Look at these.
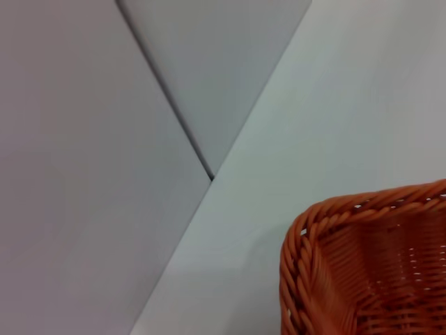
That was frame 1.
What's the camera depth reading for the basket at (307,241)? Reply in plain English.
Its depth is about 20.7 centimetres.
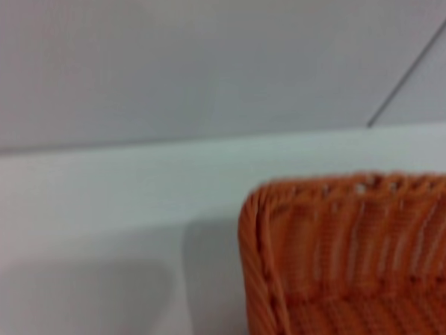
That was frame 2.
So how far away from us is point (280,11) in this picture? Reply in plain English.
Roughly 28.9 centimetres.
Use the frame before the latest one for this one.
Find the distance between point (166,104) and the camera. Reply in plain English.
Around 25.8 centimetres.
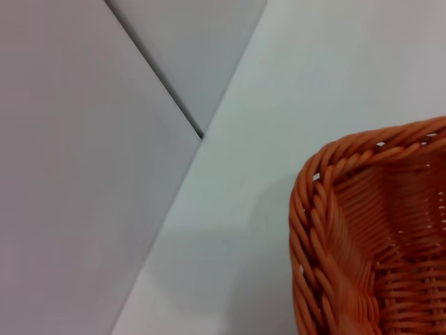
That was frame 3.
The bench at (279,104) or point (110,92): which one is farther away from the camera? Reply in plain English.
The bench at (279,104) is the farther one.
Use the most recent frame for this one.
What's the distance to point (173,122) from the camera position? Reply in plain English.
I'd say 26.9 centimetres.
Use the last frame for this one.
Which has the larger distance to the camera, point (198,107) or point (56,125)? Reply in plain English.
point (198,107)
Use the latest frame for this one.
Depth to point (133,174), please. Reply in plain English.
The camera is 24.9 centimetres from point (133,174).
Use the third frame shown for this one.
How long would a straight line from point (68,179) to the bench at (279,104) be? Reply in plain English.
About 16.3 centimetres apart.
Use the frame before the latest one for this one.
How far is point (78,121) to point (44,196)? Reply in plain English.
About 6.1 centimetres apart.
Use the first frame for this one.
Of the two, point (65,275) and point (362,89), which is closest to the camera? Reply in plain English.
That would be point (65,275).
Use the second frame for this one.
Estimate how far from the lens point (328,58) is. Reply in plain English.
Approximately 33.6 centimetres.
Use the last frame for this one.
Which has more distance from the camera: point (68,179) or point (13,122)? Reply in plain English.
I'd go with point (68,179).
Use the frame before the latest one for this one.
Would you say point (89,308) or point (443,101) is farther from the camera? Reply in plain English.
It's point (443,101).
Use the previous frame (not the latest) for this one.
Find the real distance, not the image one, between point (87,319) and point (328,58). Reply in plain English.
Somewhere around 24.5 centimetres.
